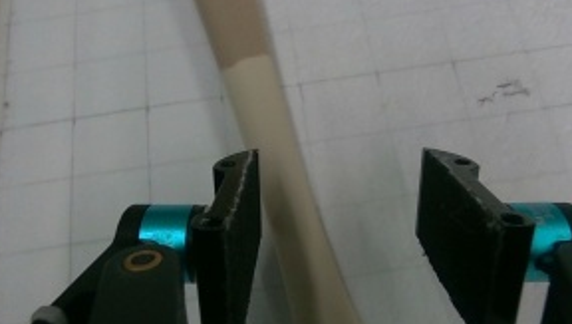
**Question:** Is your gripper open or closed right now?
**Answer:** It is open.

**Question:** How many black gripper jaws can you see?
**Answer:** There are two black gripper jaws.

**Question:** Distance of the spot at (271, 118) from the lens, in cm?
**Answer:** 13.1 centimeters.

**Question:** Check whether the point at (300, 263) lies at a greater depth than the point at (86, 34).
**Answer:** No.

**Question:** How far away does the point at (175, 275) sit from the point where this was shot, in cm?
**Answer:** 6.5 centimeters.

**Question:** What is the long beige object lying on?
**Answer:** The long beige object is lying on a white surface marked with grid lines.

